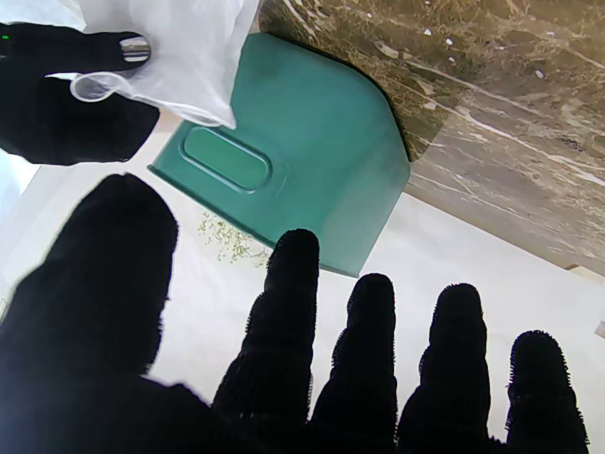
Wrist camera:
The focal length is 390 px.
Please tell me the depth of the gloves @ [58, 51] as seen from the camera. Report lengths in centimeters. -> roughly 22.0 centimeters
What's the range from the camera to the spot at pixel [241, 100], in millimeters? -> roughly 299 millimeters
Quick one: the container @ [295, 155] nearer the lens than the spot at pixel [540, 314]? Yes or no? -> yes
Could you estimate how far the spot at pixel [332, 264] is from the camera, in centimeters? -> roughly 36.8 centimeters
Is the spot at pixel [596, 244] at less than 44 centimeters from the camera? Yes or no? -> yes
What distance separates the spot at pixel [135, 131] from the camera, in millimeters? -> roughly 285 millimeters
